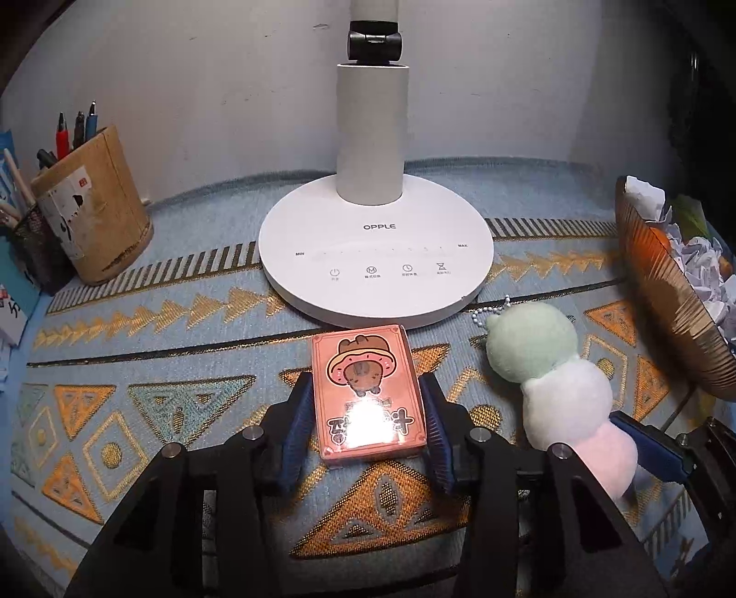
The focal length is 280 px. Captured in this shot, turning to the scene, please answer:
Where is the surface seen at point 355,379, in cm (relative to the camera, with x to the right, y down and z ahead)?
(-0.4, 2.9, 11.2)

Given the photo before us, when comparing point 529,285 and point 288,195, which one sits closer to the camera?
point 529,285

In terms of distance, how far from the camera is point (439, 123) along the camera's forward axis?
223 mm

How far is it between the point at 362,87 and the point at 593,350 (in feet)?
0.716

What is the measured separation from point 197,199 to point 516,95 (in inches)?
13.44

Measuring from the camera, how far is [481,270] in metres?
0.156

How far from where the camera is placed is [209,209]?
0.226 meters

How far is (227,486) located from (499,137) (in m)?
0.341

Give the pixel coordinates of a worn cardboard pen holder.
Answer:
(92, 221)

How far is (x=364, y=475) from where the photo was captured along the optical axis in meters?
0.105

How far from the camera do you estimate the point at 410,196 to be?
0.204 m

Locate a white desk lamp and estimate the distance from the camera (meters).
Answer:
[375,258], 0.160 meters

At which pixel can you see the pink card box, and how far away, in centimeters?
(368, 391), 10.9 centimeters

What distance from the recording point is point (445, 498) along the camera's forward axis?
97mm

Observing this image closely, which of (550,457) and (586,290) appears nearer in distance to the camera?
(550,457)

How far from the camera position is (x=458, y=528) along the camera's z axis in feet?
0.287

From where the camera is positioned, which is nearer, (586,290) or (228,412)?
(228,412)

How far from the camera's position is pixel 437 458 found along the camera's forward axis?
0.262 feet

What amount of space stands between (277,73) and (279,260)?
0.541ft

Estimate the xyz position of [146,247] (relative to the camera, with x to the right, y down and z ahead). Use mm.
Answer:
(-199, -55, 199)
